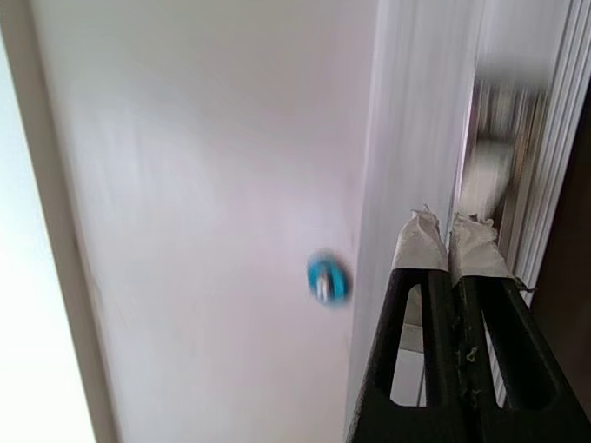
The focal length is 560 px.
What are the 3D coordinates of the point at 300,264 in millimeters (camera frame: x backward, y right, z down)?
(-569, 6, 43)

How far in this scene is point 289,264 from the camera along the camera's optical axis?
0.579 m

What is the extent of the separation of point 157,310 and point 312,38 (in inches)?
17.58

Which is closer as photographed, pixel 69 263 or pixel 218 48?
pixel 218 48

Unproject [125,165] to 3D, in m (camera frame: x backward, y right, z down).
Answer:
(-0.711, -0.196, -0.065)

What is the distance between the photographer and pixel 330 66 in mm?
470

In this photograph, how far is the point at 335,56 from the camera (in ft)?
1.522

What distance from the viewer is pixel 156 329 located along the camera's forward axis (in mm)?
794

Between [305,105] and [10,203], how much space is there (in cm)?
56.2

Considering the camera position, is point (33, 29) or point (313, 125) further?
point (33, 29)

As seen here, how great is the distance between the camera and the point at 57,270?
34.03 inches

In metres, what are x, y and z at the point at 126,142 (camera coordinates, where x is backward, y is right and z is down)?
(-0.692, -0.189, -0.090)

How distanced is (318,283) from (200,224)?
0.549 feet

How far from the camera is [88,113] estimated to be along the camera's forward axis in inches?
28.45

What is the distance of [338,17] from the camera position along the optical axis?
1.475 feet

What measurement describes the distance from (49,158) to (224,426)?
0.428 meters

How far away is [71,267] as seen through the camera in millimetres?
874

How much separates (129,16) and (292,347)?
0.382 meters

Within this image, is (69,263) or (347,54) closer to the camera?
(347,54)

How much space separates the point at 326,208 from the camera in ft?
1.712

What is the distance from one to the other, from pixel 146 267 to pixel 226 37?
33.9cm
